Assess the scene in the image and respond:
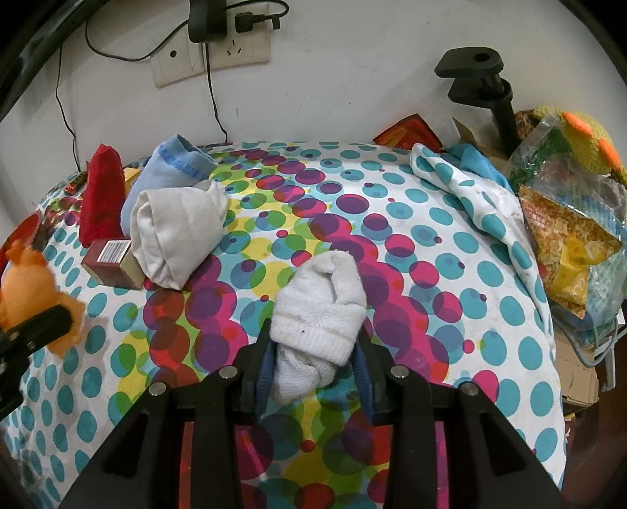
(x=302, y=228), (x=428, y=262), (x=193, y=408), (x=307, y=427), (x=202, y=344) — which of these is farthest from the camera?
(x=302, y=228)

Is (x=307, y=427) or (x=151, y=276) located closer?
(x=307, y=427)

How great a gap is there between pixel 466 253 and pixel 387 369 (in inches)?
5.36

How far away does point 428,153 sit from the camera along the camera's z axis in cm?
21.0

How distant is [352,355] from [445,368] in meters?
0.061

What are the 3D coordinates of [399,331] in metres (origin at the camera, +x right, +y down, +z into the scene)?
(0.049, 0.038, 0.128)

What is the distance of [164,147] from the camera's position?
14.6 centimetres

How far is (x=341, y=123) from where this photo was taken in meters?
0.274

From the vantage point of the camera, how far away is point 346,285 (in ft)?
0.355

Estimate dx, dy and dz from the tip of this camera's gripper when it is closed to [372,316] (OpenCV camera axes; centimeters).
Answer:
(3.4, -0.7, 0.6)

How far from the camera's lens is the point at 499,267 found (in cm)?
15.3

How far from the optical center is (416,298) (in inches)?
5.57

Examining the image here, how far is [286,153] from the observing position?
269 millimetres

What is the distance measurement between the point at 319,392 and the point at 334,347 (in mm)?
36

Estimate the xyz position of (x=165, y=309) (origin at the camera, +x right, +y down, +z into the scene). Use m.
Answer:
(-0.099, 0.030, 0.139)

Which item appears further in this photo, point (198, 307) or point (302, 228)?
point (302, 228)

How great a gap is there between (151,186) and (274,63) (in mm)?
208

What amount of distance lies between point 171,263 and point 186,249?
14 mm

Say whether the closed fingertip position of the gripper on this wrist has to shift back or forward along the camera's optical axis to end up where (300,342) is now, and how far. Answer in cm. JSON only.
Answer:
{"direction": "back", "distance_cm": 3.6}

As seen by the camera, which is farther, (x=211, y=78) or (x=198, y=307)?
(x=211, y=78)

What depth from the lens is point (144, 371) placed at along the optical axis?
0.111 metres

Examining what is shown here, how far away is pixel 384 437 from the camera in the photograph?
3.60 inches

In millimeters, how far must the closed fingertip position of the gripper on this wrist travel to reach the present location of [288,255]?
59

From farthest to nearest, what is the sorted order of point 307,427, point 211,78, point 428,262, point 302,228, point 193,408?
point 211,78 > point 302,228 > point 428,262 > point 307,427 > point 193,408

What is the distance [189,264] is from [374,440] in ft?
0.487

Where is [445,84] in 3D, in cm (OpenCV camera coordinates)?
(16.9, -23.0, 20.5)

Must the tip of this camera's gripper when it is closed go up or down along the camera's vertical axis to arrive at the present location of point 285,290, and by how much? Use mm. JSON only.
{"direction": "up", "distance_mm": 25}
